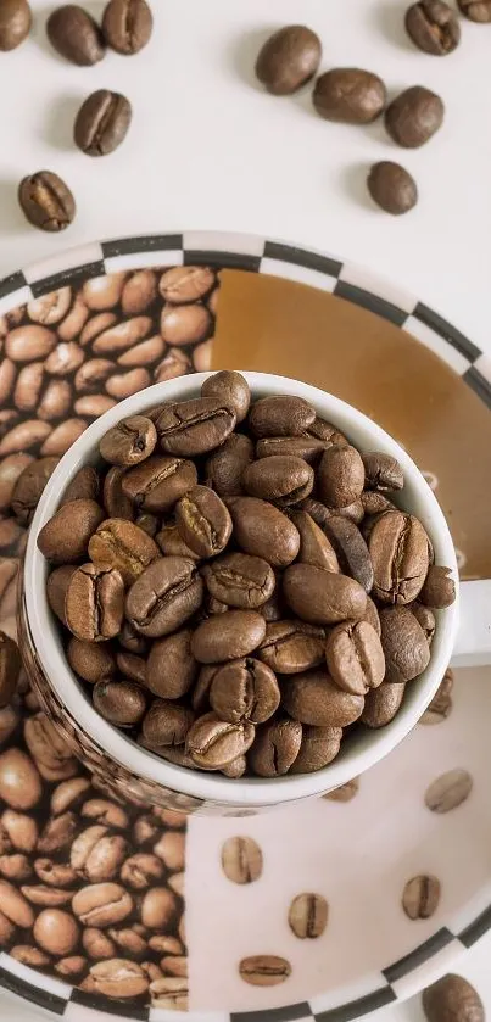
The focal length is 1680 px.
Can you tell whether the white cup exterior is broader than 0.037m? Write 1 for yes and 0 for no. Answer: 1
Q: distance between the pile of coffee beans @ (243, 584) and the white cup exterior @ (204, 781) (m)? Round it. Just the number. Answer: 0.03
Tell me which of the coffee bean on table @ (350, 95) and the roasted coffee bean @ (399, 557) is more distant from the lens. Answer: coffee bean on table
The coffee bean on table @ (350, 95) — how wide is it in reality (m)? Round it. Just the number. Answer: 0.01
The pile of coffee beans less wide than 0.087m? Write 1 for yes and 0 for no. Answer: 1
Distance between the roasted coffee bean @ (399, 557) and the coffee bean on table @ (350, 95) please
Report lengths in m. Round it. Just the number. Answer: 0.11
